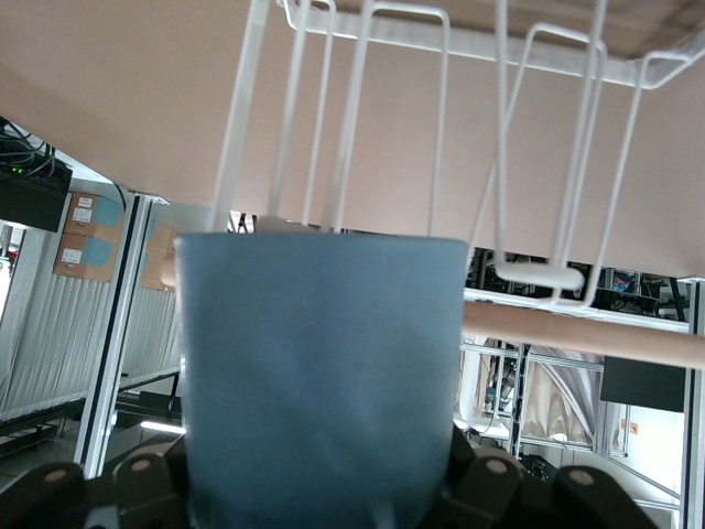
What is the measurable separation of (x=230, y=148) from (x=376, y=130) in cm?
25.0

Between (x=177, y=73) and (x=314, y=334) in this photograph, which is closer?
(x=314, y=334)

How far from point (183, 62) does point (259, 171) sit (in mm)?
250

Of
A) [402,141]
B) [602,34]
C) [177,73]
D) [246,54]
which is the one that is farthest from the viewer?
[402,141]

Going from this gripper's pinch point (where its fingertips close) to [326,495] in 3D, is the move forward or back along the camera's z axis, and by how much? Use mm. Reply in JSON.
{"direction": "back", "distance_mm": 62}

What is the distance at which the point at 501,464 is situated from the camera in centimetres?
10.9

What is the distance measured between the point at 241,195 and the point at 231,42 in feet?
1.468

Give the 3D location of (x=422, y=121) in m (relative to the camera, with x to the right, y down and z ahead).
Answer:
(0.058, -0.129, 0.373)

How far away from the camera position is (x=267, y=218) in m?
0.219

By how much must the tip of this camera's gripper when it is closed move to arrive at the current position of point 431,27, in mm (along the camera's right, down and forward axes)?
(55, -206, 87)

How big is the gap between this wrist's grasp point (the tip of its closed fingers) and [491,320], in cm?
7.6

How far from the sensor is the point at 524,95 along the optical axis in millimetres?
309

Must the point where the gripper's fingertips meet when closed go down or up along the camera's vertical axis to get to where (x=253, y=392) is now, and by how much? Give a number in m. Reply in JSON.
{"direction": "up", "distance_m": 0.032}

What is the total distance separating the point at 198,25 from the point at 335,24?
0.327ft

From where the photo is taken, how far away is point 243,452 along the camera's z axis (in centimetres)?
10.2

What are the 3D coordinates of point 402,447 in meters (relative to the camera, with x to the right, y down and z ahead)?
(0.012, 0.048, 0.113)

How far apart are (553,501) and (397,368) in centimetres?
4.9

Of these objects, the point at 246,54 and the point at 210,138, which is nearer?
the point at 246,54

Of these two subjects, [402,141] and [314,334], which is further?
[402,141]

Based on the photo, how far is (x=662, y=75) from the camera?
245mm

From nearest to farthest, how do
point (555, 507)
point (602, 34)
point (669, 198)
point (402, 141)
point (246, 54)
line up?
point (555, 507)
point (246, 54)
point (602, 34)
point (402, 141)
point (669, 198)

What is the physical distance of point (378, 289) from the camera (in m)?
0.101

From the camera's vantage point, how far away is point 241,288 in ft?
0.331

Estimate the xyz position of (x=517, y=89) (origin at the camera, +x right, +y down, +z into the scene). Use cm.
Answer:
(10.5, -11.7, 27.7)

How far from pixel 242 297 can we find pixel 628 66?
275mm

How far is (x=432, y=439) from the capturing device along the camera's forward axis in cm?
11.8

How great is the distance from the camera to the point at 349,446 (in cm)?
10.7
